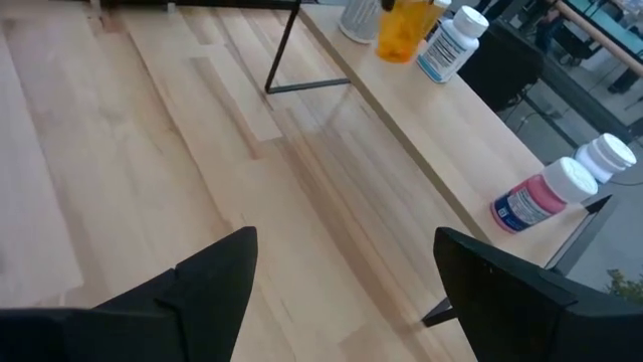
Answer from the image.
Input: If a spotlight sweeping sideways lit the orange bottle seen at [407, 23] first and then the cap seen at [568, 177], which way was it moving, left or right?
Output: right
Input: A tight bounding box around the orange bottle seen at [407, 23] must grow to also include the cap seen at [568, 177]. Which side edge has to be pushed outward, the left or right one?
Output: right
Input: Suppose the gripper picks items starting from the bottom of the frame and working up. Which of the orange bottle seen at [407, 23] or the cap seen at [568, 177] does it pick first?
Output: the cap
